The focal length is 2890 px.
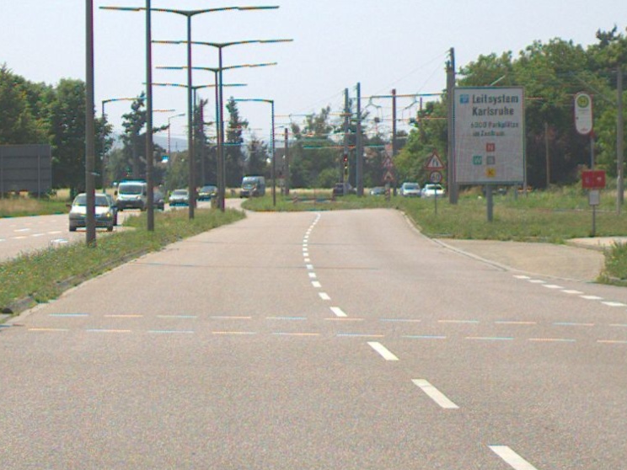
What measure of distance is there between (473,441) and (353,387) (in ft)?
14.4

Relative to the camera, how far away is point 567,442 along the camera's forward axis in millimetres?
17778

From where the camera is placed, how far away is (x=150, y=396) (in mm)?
21083

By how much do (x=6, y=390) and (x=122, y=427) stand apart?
3498 mm

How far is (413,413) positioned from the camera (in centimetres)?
1975

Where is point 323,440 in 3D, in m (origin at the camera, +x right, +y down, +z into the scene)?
(0.06, 1.25, 17.65)

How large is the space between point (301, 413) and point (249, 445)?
91.1 inches

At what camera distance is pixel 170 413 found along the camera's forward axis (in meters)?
19.6

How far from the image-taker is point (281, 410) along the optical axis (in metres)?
20.0

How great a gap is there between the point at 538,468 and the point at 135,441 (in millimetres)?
2835

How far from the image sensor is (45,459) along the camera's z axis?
1633 cm

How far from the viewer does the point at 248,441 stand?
17658 millimetres

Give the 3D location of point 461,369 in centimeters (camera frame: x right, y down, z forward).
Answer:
(127, 114, 2476)

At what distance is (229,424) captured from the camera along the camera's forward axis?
18.9m

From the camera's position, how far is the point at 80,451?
16.9 m

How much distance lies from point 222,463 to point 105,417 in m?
3.25

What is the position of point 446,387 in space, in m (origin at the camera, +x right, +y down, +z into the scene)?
(1.02, 1.17, 22.17)
